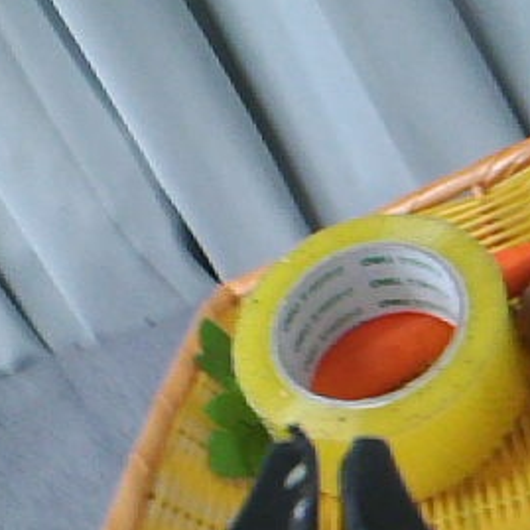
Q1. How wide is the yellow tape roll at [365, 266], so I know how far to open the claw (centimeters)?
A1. Roughly 10 cm

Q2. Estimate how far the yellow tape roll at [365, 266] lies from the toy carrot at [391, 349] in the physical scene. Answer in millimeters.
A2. Roughly 46 mm

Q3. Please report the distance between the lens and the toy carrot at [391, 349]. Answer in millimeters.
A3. Roughly 441 mm

